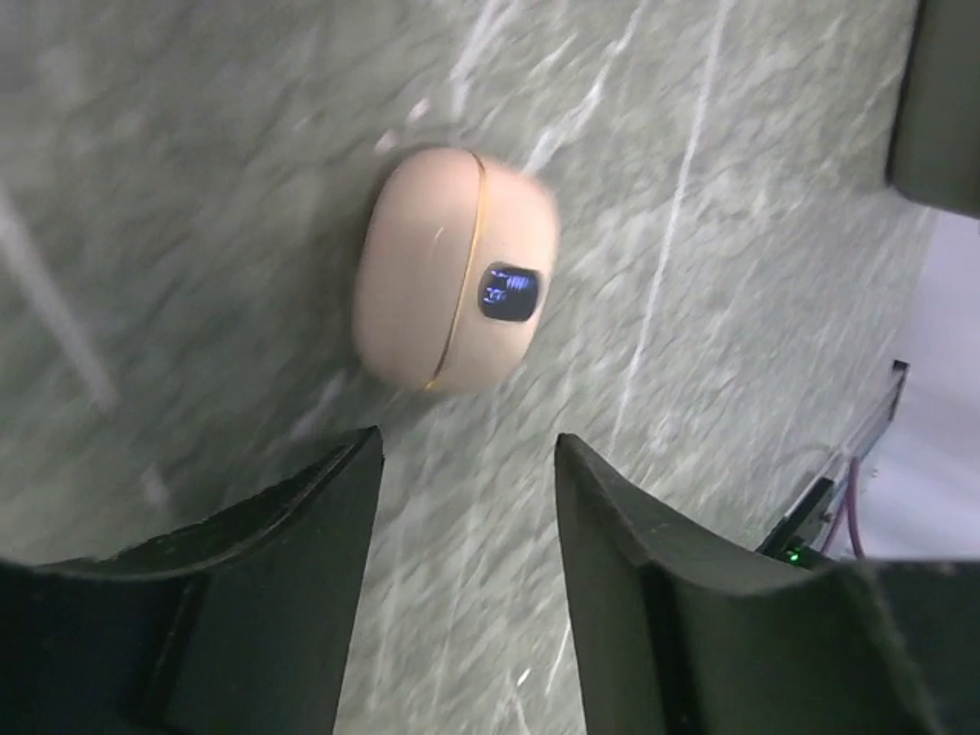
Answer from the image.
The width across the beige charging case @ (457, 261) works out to 4.0 centimetres.
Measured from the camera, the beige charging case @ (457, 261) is 11.9 centimetres away.
